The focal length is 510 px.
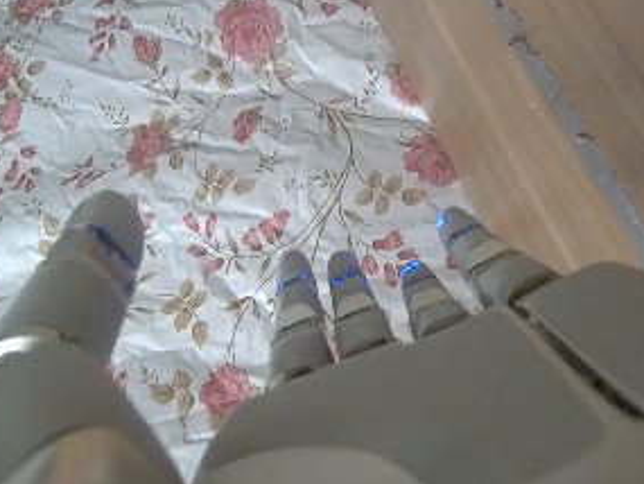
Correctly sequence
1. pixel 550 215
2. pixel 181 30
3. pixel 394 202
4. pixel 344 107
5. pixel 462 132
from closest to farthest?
pixel 550 215 → pixel 462 132 → pixel 394 202 → pixel 344 107 → pixel 181 30

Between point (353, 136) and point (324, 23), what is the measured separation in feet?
0.459

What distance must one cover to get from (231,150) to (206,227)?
0.084 m

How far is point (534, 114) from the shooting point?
0.281 meters

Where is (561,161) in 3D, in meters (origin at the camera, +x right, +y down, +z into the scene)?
(0.134, -0.041, 0.272)

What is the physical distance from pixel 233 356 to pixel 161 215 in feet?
0.547

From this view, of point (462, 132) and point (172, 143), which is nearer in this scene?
point (462, 132)

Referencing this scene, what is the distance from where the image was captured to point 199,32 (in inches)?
24.25

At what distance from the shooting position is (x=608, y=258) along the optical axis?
266 millimetres

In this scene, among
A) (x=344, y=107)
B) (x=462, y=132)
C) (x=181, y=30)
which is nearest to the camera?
(x=462, y=132)

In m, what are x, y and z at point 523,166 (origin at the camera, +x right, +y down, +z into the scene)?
(0.136, -0.047, 0.330)

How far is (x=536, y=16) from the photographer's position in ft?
0.765

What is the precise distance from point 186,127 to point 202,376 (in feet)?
0.862

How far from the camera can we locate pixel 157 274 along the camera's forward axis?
0.543 m

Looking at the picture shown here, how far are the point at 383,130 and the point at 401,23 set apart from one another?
104 mm

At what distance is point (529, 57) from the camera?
10.07 inches

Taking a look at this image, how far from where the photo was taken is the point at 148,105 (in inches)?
24.15

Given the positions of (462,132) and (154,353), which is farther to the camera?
(154,353)

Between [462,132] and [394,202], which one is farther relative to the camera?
[394,202]

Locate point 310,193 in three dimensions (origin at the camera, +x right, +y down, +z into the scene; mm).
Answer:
(-10, -47, 527)

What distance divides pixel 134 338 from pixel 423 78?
14.71 inches

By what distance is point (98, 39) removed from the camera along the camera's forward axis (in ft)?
2.089

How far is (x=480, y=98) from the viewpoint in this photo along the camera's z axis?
35.3cm
